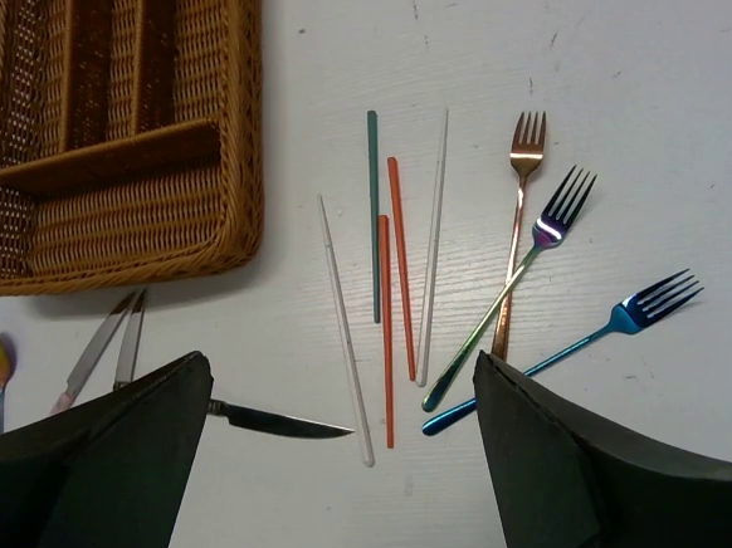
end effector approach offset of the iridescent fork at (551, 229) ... 198 mm
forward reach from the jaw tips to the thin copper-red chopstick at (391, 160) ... 281 mm
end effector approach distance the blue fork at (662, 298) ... 140 mm
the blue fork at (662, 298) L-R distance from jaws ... Right: 214 mm
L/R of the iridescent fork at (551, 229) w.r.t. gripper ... Right
